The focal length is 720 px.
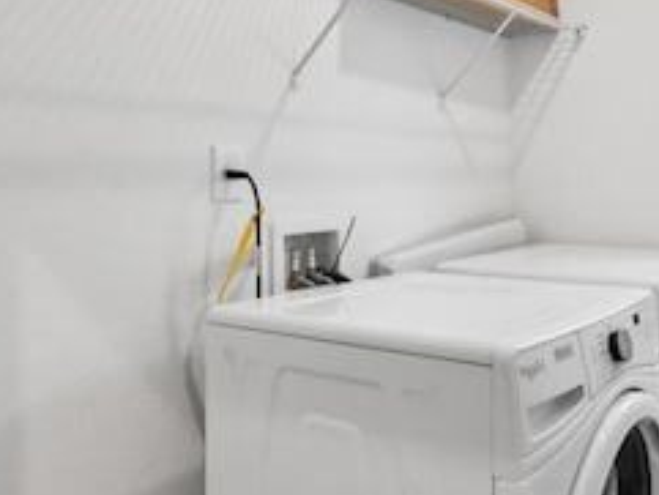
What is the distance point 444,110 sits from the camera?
2.24m

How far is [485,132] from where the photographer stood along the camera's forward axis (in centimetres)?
243

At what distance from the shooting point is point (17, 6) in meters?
1.33

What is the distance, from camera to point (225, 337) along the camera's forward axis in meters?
1.39

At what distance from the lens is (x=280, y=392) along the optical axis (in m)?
1.29

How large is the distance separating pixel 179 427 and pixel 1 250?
0.51m

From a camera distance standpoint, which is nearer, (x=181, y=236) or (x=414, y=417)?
(x=414, y=417)

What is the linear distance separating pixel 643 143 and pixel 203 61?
144 cm

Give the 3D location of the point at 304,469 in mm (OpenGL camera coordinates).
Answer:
(-23, -364, -1255)

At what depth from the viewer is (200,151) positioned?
1.61 m

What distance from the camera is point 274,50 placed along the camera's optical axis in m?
1.73

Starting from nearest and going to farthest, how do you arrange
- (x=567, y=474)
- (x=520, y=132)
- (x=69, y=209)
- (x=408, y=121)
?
(x=567, y=474) < (x=69, y=209) < (x=408, y=121) < (x=520, y=132)

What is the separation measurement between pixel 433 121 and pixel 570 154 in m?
0.56

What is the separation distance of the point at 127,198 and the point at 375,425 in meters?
0.68

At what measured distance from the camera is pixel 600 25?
2.29 m

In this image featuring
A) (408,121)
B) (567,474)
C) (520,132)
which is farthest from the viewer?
(520,132)

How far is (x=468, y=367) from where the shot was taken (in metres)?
1.04

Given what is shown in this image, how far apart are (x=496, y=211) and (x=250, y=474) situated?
1.45m

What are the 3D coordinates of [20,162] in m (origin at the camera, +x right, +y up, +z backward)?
(-0.50, 0.15, -1.35)

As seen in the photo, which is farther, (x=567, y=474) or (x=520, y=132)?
(x=520, y=132)

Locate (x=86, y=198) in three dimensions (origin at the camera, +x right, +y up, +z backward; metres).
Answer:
(-0.42, 0.10, -1.44)

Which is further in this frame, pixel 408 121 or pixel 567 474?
pixel 408 121

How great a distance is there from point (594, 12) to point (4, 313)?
6.39 feet
